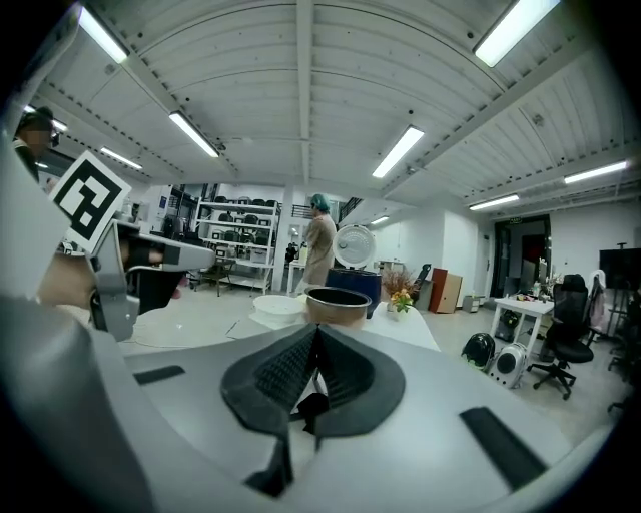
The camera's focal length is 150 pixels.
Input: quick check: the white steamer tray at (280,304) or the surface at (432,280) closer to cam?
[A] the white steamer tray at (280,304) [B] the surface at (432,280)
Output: [A]
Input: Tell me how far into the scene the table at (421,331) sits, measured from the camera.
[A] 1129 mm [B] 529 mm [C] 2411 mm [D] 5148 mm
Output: [B]
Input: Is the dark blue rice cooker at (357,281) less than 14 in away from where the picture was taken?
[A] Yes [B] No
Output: [B]
